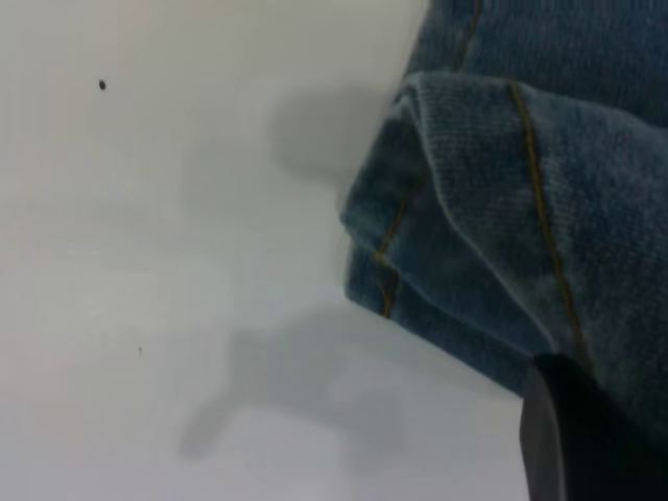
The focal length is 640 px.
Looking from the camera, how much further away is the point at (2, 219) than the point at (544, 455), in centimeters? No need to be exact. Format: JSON {"result_cm": 13}
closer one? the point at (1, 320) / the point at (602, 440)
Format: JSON {"result": "point at (602, 440)"}
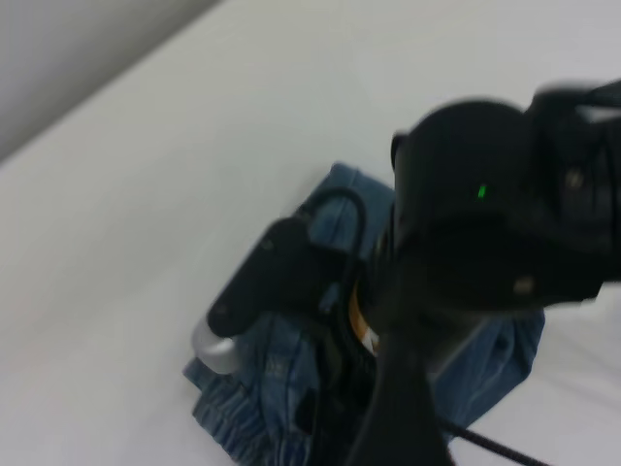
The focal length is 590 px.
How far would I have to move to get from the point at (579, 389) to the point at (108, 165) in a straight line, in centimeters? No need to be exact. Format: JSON {"result_cm": 44}
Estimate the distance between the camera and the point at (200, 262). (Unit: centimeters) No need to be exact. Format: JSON {"result_cm": 51}
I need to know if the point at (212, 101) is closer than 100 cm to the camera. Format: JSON {"result": true}
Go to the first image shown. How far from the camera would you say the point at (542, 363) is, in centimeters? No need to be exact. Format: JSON {"result_cm": 12}
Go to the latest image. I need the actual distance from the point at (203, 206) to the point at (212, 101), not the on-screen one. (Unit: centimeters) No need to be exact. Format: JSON {"result_cm": 11}
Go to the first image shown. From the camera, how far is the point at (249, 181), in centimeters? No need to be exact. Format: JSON {"result_cm": 22}
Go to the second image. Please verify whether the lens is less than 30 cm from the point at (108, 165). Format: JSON {"result": false}
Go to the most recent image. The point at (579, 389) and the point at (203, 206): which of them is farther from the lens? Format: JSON {"result": "point at (203, 206)"}
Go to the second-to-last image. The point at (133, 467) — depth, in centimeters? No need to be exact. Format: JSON {"result_cm": 23}
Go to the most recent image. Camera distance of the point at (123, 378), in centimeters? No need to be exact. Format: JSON {"result_cm": 49}
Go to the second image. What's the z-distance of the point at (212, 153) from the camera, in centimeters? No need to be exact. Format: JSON {"result_cm": 55}
